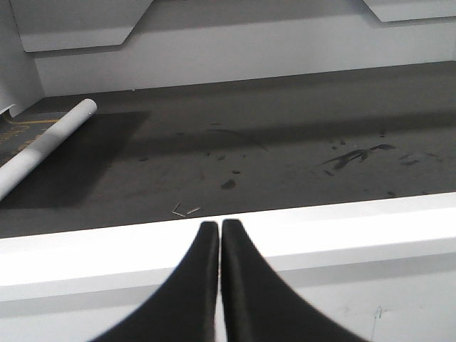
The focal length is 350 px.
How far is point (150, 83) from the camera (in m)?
1.030
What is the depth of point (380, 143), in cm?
55.0
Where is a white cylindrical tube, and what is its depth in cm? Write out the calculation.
Position in the image: (27, 159)
Edges: (36, 139), (49, 153)
Apparent span = sqrt((49 - 36)**2 + (153 - 139)**2) = 19 px
True span ~ 3.0 cm
Depth = focal length * true span / apparent span = 350 * 3.0 / 19 = 55.3 cm
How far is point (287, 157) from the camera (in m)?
0.528
